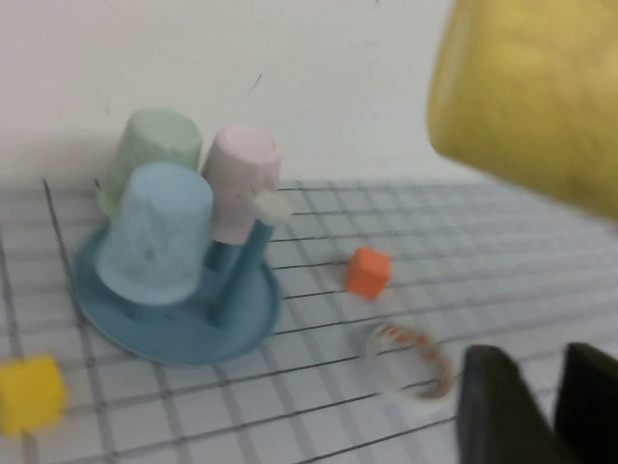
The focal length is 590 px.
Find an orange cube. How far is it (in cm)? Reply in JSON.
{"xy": [368, 272], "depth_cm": 60.3}
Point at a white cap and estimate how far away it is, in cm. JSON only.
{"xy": [273, 208], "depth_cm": 43.6}
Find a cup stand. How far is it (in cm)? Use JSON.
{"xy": [193, 334], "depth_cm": 52.2}
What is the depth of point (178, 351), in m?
0.507
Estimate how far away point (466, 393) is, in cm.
9.8
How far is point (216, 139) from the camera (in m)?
0.471
